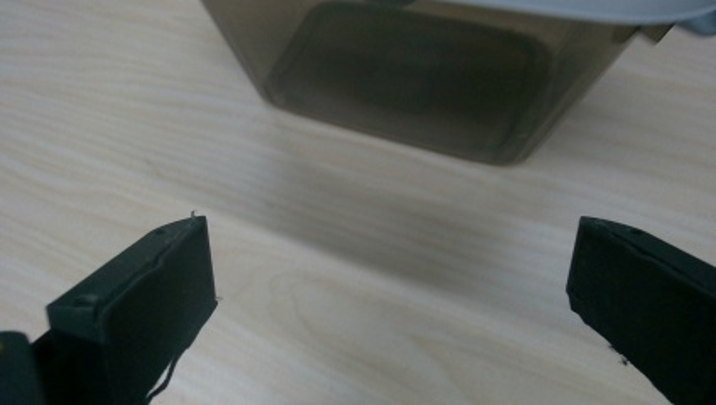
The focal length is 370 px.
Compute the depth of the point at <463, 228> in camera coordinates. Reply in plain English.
Along the camera's viewing axis, the point at <463, 228> is 211 millimetres out.
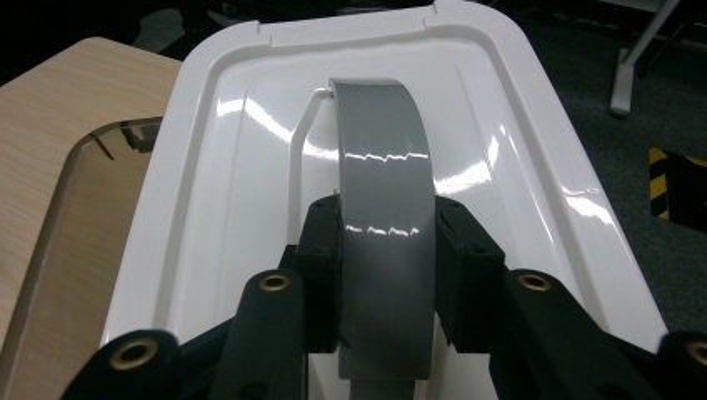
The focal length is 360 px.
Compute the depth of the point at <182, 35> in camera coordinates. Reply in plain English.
Along the camera's viewing axis, the point at <182, 35> is 1599 millimetres out.
